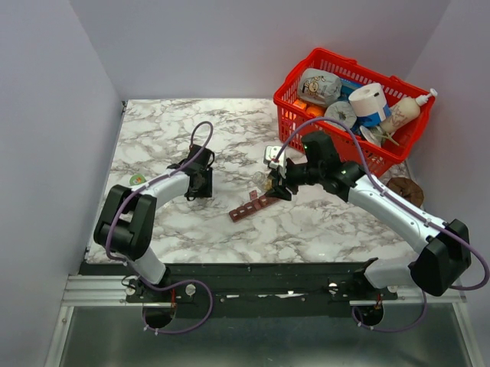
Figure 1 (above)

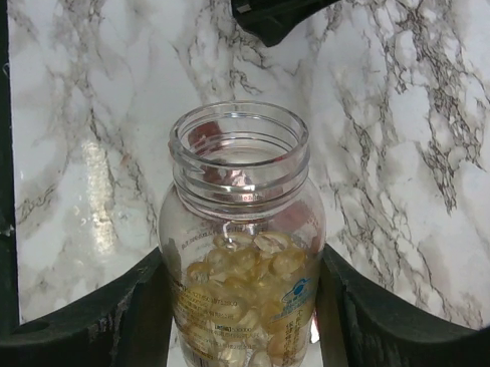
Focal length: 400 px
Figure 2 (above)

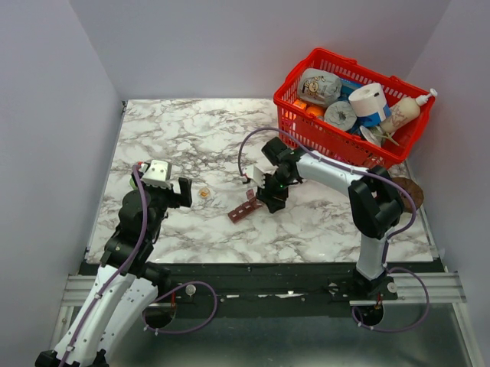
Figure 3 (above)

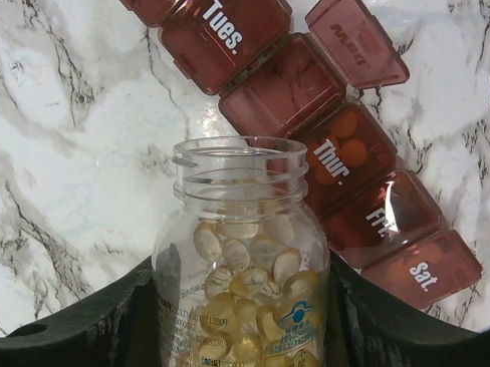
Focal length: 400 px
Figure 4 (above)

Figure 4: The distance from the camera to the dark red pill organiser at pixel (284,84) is 132 mm.
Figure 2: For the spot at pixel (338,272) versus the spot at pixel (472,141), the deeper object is the spot at pixel (472,141).
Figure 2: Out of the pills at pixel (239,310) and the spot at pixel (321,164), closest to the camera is the pills at pixel (239,310).
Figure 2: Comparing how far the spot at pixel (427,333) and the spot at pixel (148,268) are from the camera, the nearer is the spot at pixel (427,333).
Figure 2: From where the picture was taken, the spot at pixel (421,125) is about 370 mm away.
